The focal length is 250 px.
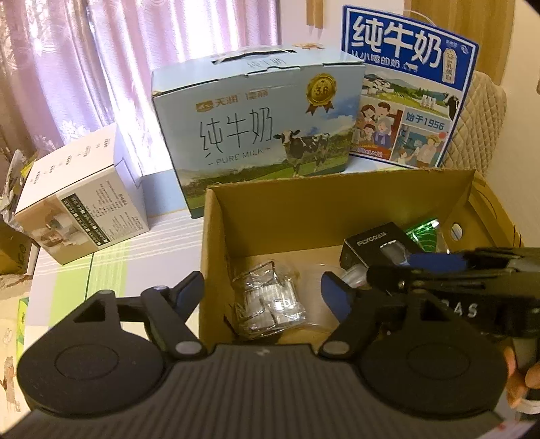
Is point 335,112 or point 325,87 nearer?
point 325,87

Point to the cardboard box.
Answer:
(270, 216)

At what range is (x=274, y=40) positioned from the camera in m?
0.97

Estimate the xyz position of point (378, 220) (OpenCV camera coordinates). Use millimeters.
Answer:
(143, 7, 291)

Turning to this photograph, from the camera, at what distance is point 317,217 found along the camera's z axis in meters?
0.28

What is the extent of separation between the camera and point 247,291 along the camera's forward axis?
0.837 feet

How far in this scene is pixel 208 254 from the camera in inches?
7.17

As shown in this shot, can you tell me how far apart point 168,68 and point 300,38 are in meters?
0.73

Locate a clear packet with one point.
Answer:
(266, 300)

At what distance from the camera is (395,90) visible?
329mm

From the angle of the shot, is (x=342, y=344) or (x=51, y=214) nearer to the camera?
(x=342, y=344)

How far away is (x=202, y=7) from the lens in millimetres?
802

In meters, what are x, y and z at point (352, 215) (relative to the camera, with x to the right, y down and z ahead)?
(0.103, 0.001, 0.278)

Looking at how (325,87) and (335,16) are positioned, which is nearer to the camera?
(325,87)

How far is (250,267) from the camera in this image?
31.2 cm

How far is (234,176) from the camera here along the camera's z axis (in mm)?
339

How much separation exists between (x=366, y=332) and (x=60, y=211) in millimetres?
358

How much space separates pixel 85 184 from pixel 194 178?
0.475ft

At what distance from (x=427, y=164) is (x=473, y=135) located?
1.031 feet
